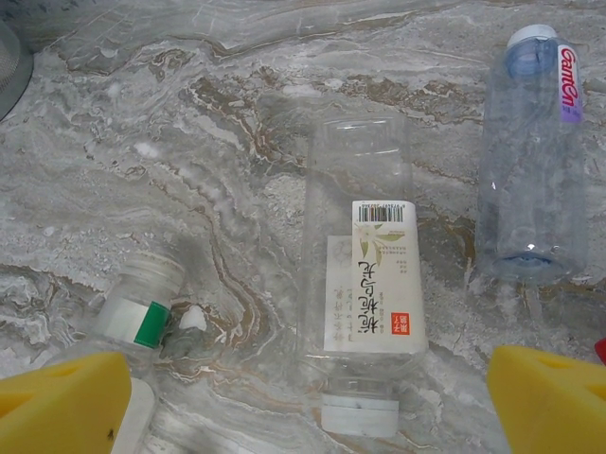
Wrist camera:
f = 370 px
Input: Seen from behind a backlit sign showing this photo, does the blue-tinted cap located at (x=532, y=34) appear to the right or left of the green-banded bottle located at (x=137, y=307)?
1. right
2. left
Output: 2
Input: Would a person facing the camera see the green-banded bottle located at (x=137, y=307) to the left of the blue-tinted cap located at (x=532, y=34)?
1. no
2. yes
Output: 1
